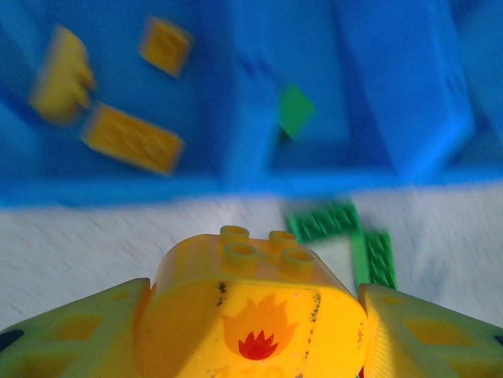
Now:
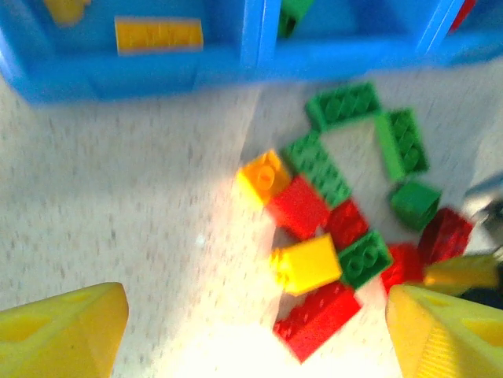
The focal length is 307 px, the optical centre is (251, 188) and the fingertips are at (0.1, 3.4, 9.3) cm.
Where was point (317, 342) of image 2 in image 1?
out of view
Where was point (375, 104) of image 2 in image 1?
[353, 223]
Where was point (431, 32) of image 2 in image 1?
[416, 168]
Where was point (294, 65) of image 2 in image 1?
[275, 188]
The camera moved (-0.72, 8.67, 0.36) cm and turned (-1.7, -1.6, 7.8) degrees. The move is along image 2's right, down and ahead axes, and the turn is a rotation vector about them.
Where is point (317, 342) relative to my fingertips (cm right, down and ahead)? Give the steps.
Same point in image 1: out of view, so can't triangulate
Estimated depth ≈ 22.1 cm
Right of the camera = (x − centre x) × depth / focal length = (317 − 251) × 22.1 / 307 = 4.8 cm
Down from the camera = (y − centre y) × depth / focal length = (342 − 188) × 22.1 / 307 = 11.1 cm
Offset = (right, down, depth) − fingertips = (4.8, 11.1, 22.1) − (0.1, 3.4, 9.3) = (4.7, 7.7, 12.8) cm
Between the fingers? no
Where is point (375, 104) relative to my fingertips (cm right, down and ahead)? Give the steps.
Same point in image 1: (353, 223)
Lens distortion: small
With the camera's turn undone = (353, 223) rotated by (1.7, 1.6, -7.8) degrees = (366, 199)
Shift in y = 199 − 104 = 95 px
Pixels from centre = 199 − 188 = 11 px
Depth = (focal length × move down − pixels from centre × move ahead) / shift = (307 × 8.67 − 11 × 0.36) / 95 = (2661.69 − 3.96) / 95 = 2657.73 / 95 = 28.0 cm
Right of the camera = (x − centre x) × depth / focal length = (375 − 251) × 28.0 / 307 = 11.3 cm
Down from the camera = (y − centre y) × depth / focal length = (104 − 188) × 28.0 / 307 = -7.7 cm
Offset = (right, down, depth) − fingertips = (11.3, -7.7, 28.0) − (0.1, 3.4, 9.3) = (11.2, -11.1, 18.7) cm
Between the fingers? no
